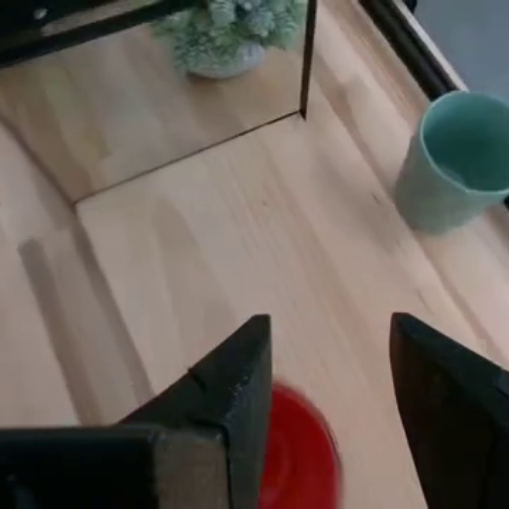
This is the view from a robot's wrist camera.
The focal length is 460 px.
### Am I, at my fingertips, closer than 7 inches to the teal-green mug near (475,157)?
no

